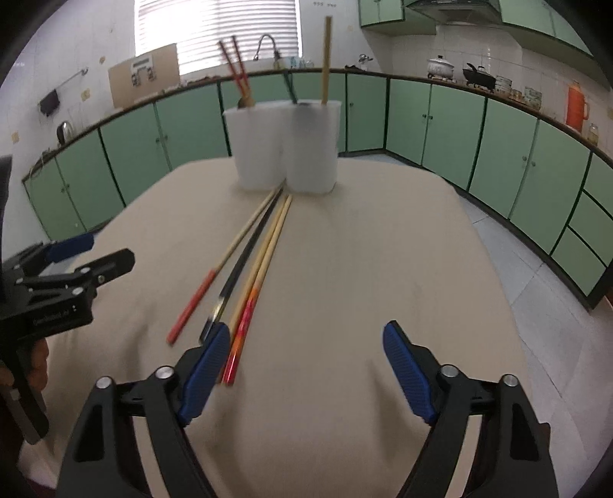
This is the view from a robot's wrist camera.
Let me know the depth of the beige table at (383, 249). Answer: Approximately 223 millimeters.
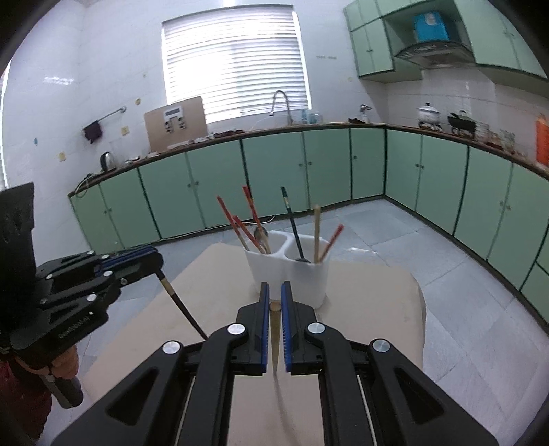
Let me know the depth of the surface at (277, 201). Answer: Approximately 1783 millimeters.
